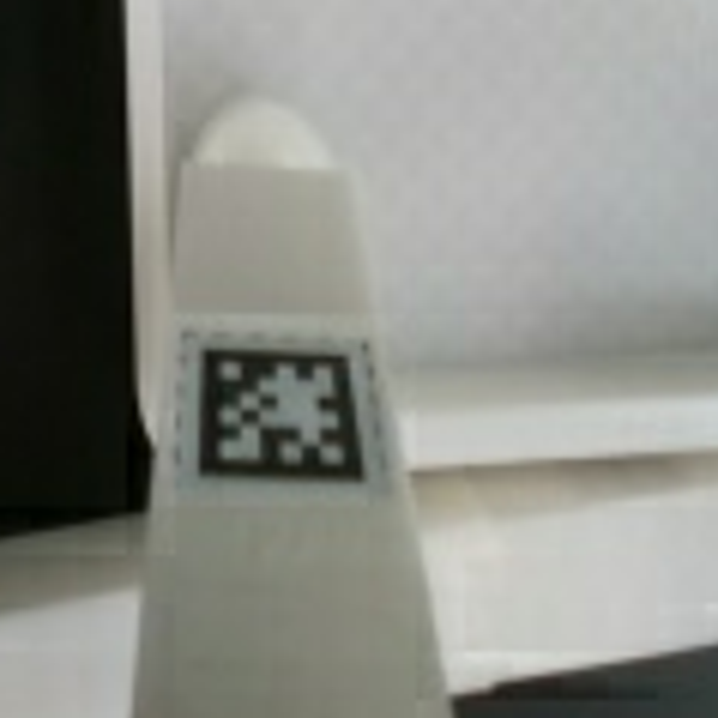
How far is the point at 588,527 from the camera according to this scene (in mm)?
201

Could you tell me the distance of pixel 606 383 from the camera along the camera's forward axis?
21.0 centimetres

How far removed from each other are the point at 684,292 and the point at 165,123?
0.120 metres

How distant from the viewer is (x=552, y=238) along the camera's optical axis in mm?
220

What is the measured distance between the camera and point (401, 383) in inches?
8.32

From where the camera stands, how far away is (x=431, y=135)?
0.696 ft

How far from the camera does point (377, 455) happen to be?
11.7 cm

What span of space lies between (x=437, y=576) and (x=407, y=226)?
4.5 centimetres

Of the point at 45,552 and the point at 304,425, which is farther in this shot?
the point at 45,552

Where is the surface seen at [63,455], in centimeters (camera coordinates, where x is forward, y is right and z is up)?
(20.7, -6.6, -1.2)

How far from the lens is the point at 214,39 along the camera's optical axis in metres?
0.201

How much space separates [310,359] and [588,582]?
9.4cm

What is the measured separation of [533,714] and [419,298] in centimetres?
6.7

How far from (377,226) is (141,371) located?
2.19 inches

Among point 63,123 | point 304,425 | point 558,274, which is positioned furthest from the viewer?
point 558,274

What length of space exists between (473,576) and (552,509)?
1.8 centimetres

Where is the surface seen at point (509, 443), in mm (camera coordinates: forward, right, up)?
(199, 31, -10)

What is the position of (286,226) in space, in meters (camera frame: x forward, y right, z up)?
(0.155, -0.012, 0.012)

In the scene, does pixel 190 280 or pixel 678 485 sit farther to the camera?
pixel 678 485

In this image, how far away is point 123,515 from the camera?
8.33 inches

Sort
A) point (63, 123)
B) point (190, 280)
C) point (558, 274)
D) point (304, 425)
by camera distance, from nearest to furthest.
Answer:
point (304, 425), point (190, 280), point (63, 123), point (558, 274)

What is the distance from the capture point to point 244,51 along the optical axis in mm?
203

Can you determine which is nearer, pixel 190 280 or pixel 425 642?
pixel 425 642
